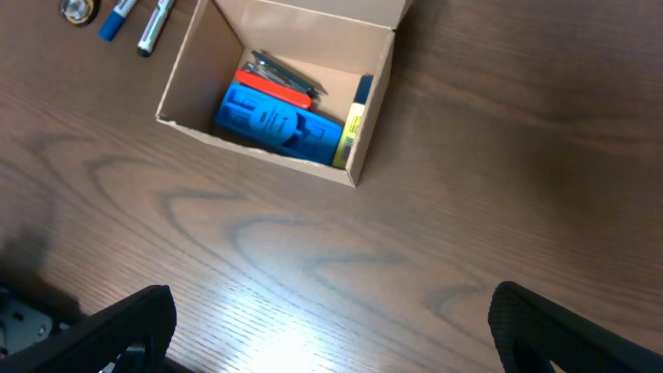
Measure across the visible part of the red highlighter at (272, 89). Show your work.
Actual size ≈ 9.8 cm
Endpoints: (235, 75), (311, 104)
Size in the image = √((311 - 235)² + (104 - 75)²) = 81 px
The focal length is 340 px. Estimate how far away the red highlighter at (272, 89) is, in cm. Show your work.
Depth = focal length · actual size / size in the image = 340 · 9.8 / 81 = 41.1 cm
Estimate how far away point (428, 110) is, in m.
0.382
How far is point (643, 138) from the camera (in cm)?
34.8
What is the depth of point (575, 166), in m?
0.352
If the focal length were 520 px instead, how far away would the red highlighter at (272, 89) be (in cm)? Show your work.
Depth = focal length · actual size / size in the image = 520 · 9.8 / 81 = 62.9 cm
